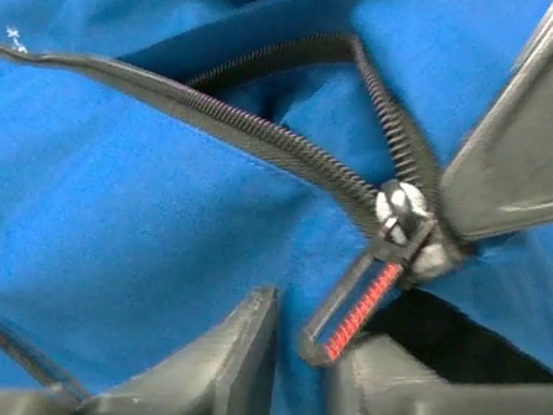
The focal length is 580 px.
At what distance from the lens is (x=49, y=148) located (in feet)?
0.615

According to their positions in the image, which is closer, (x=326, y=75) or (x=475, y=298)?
(x=475, y=298)

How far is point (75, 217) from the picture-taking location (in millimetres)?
165

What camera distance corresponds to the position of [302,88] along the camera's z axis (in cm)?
15.7

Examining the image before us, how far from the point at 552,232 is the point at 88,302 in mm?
271

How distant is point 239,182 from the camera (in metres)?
0.141

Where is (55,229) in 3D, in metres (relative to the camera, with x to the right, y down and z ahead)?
(-0.062, 0.006, 0.168)

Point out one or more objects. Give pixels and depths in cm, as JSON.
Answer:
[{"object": "metal slider", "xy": [405, 213], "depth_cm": 11.2}]

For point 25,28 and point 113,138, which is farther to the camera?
point 25,28

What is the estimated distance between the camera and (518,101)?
0.103 meters

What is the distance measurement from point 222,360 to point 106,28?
0.365 m

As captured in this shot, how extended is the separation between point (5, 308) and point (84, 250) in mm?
40

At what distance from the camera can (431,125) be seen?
0.377ft

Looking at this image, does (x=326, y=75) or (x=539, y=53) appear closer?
(x=539, y=53)

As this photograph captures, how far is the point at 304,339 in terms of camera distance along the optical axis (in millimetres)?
112

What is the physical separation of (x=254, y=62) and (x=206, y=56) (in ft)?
0.060

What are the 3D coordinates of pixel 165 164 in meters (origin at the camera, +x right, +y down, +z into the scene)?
(-0.029, -0.011, 0.155)

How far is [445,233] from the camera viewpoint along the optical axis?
0.109 m
